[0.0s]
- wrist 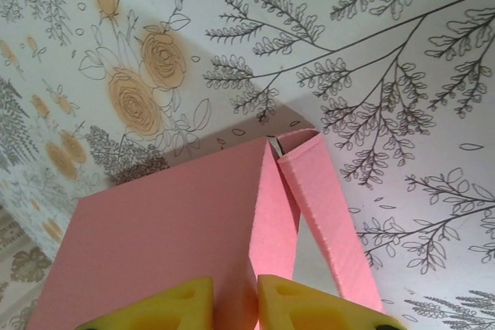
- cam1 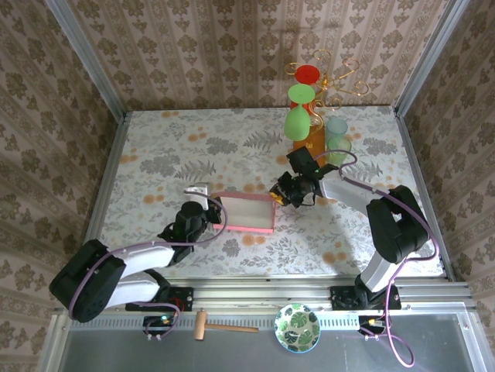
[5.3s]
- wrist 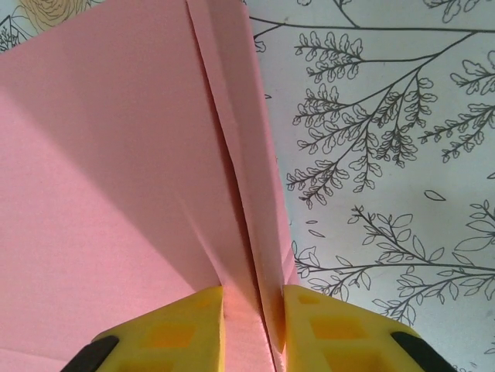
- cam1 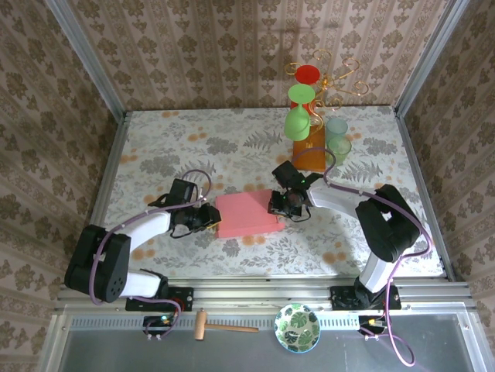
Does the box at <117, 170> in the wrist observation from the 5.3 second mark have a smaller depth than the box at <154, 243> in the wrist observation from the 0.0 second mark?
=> yes
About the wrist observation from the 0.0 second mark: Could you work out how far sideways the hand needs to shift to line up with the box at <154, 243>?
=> 3.5 centimetres left
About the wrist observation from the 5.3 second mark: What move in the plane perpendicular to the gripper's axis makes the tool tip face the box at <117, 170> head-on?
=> 5.2 centimetres left, 2.8 centimetres up
